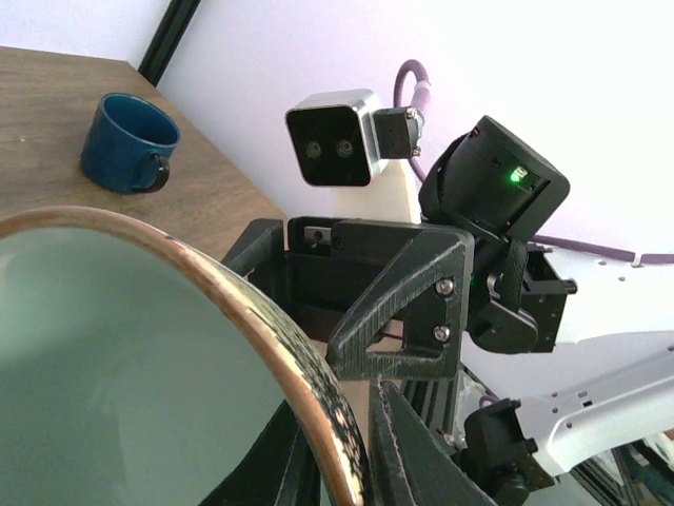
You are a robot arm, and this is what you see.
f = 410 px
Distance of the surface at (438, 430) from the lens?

That's 0.581 metres.

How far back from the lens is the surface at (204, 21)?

0.713 metres.

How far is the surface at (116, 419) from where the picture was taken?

It's roughly 0.125 metres from the lens.

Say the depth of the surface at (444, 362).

About 0.179 metres from the camera.

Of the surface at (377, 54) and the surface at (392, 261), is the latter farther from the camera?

No.

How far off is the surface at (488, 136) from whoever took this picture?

Its depth is about 0.241 metres.

